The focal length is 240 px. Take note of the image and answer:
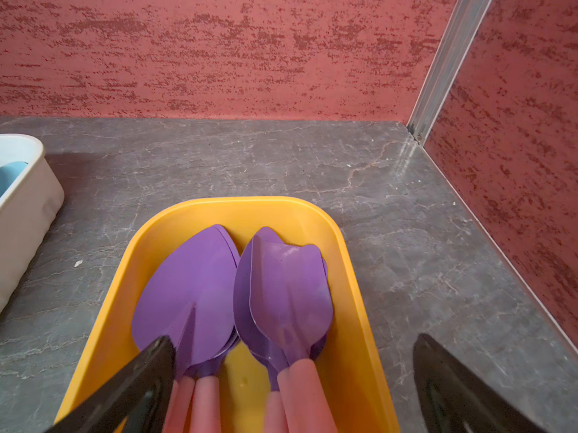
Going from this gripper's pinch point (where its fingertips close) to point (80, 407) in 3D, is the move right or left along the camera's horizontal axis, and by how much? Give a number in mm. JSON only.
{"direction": "left", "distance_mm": 55}

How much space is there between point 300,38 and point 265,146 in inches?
6.83

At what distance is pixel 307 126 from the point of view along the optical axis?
441 mm

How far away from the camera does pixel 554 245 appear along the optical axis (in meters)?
0.28

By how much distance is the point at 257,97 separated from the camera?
45.1 centimetres

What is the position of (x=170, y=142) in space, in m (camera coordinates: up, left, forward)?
(0.109, 0.187, 0.385)

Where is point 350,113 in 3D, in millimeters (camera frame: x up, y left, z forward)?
(195, -125, 487)

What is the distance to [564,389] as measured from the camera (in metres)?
0.20

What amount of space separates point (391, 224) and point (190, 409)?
0.26m

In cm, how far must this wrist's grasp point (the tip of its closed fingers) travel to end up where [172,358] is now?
4.7

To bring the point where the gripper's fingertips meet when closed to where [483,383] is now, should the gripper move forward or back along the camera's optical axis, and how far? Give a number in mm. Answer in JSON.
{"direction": "back", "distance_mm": 27}

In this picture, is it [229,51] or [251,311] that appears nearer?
[251,311]

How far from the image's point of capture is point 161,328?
0.568 ft

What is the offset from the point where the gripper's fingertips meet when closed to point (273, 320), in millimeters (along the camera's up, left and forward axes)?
(-21, 12, 80)

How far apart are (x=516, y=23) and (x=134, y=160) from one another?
54.9cm

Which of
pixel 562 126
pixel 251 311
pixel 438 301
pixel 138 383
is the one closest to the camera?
pixel 138 383

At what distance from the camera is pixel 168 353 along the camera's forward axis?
0.09m

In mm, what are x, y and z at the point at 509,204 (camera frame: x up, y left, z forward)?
(15, -302, 331)

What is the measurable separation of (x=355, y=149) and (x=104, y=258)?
0.36m

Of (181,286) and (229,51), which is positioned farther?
(229,51)

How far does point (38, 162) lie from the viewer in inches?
9.50

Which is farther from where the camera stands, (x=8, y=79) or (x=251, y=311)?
(x=8, y=79)

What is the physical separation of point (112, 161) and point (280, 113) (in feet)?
0.96

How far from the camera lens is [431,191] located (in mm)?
343

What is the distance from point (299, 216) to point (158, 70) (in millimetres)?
373

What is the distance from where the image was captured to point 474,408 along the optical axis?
0.07 metres

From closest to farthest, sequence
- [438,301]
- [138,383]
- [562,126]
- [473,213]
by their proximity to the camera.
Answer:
[138,383] → [438,301] → [562,126] → [473,213]
